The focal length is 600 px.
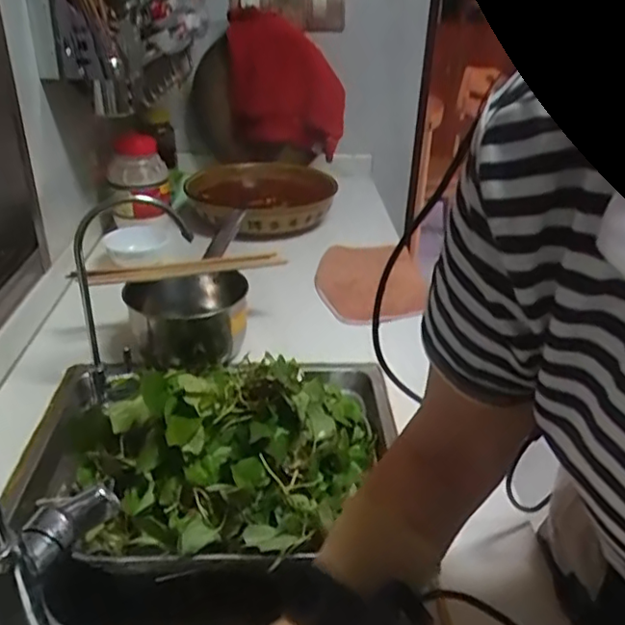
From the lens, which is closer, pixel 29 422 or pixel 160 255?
pixel 29 422

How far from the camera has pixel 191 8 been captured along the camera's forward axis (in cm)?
131.6

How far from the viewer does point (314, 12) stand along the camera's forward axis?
1362 millimetres

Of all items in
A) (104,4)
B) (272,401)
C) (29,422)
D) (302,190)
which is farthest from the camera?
(302,190)

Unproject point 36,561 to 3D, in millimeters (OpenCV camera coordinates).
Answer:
(-219, 198, 470)

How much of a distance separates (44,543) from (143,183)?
76.9 centimetres

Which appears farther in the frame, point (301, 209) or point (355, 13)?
point (355, 13)

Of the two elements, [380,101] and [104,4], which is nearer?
[104,4]

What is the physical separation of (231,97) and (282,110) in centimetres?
13.5

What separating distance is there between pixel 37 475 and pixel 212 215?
680mm

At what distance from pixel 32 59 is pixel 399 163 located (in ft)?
3.039

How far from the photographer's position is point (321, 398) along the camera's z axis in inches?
27.47

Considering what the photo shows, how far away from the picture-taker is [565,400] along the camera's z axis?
289 millimetres

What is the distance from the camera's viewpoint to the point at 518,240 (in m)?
0.269

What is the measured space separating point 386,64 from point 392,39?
0.191 feet

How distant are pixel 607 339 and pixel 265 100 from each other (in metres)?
1.220

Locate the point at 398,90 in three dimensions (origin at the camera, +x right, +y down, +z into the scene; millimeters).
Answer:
(213, -552, 1479)

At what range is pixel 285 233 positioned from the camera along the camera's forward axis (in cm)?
118.7

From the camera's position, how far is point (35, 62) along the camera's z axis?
0.859 metres

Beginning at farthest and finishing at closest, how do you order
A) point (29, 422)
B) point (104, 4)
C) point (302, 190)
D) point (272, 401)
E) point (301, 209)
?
1. point (302, 190)
2. point (301, 209)
3. point (104, 4)
4. point (29, 422)
5. point (272, 401)

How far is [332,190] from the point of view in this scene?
1.241 m

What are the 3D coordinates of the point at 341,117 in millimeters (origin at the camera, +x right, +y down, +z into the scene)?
(67, -453, 1387)

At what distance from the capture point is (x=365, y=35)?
1.389m
